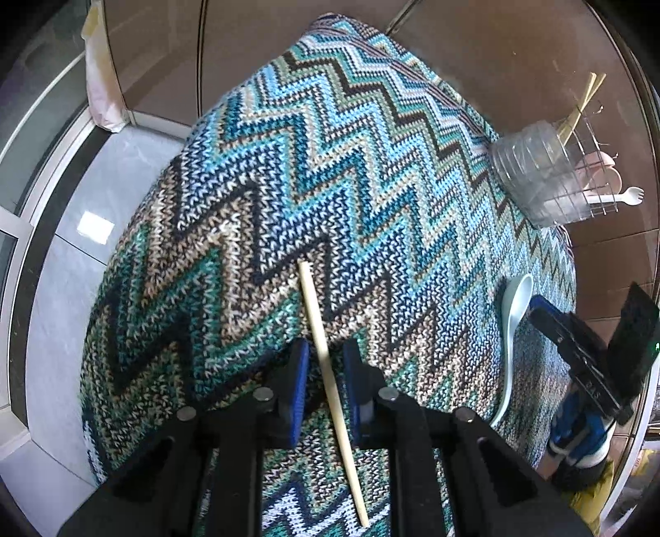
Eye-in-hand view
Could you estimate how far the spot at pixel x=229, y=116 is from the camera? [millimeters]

It's 102 mm away.

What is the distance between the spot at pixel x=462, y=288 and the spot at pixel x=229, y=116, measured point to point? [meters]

Around 0.18 m.

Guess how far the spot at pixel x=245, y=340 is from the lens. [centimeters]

Approximately 10 cm.

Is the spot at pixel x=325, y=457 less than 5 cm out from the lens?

no

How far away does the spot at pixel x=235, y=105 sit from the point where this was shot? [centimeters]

Somewhere near 11 cm.

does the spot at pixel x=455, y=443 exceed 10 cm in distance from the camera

no

